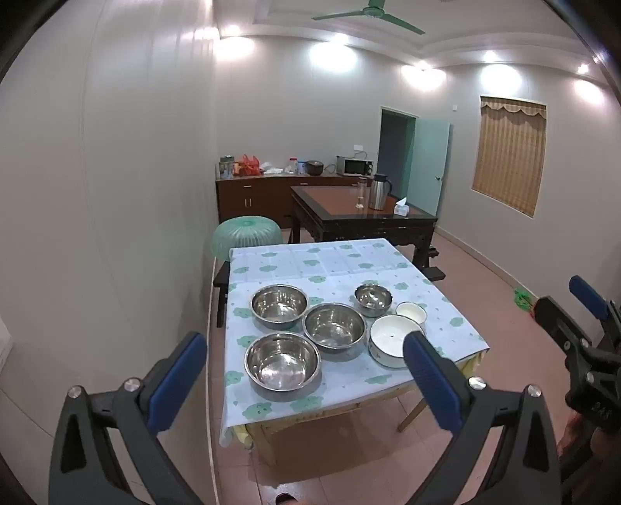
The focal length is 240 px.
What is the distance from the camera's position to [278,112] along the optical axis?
2.898 m

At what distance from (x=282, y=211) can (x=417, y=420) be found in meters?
2.942

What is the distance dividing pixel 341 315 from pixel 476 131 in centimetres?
371.1

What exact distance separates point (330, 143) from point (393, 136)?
1.434 meters

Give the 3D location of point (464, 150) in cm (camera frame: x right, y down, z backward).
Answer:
(250.0, -179.7, -276.4)

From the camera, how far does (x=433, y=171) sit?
3.406 m

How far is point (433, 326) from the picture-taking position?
0.684 meters

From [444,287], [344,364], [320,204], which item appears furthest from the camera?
[444,287]

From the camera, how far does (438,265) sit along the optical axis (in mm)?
2663

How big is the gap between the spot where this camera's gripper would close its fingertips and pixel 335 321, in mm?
592

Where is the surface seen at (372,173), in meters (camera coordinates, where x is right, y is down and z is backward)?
(1.123, -1.519, -3.594)

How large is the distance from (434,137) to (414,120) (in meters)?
0.639

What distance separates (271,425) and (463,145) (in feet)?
13.498

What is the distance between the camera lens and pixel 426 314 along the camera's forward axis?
26.52 inches

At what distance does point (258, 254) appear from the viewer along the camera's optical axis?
1065mm

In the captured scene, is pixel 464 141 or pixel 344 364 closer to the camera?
pixel 344 364

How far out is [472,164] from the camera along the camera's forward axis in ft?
8.844

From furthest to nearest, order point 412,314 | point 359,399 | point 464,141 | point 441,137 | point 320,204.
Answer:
1. point 441,137
2. point 464,141
3. point 320,204
4. point 412,314
5. point 359,399

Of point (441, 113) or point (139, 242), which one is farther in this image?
point (441, 113)

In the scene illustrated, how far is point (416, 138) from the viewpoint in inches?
141.14

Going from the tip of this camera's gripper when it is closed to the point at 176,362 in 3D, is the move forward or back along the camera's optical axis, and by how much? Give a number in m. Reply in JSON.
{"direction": "back", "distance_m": 0.046}

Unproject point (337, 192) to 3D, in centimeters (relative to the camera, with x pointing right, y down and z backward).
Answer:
(29.8, -66.8, -207.3)

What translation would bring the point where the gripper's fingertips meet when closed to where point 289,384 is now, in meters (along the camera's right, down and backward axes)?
(-0.035, 0.246, -0.385)

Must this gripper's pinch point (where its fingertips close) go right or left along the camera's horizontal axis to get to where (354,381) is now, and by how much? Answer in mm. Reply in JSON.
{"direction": "right", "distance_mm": 122}

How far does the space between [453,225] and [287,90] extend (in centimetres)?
333.8

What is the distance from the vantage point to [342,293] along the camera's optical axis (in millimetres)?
837

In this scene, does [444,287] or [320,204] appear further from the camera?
[444,287]
